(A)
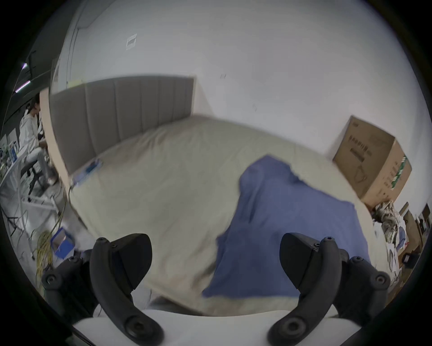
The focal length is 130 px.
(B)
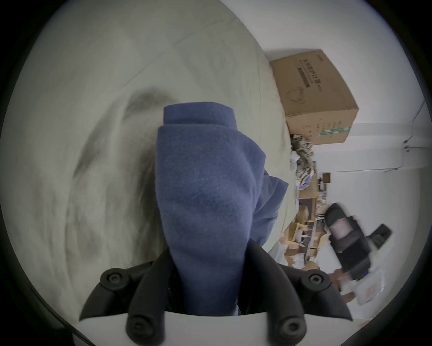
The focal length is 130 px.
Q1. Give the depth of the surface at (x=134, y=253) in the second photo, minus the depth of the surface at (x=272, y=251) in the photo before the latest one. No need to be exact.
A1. -17 centimeters

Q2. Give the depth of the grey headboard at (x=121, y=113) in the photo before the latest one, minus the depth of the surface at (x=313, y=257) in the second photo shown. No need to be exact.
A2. -155 centimeters

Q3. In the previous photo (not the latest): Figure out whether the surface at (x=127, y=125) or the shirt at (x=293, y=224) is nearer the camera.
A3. the shirt at (x=293, y=224)

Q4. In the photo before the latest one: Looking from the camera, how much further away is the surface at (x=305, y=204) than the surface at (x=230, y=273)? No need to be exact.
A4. 18 centimeters

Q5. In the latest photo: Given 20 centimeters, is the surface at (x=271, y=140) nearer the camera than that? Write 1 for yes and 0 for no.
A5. 0

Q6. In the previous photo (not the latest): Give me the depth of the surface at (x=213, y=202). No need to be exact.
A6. 35 centimeters

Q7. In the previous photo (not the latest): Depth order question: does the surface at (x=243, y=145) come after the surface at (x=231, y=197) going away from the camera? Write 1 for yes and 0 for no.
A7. 1

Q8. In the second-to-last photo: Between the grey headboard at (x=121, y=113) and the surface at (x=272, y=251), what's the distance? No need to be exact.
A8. 82 centimeters

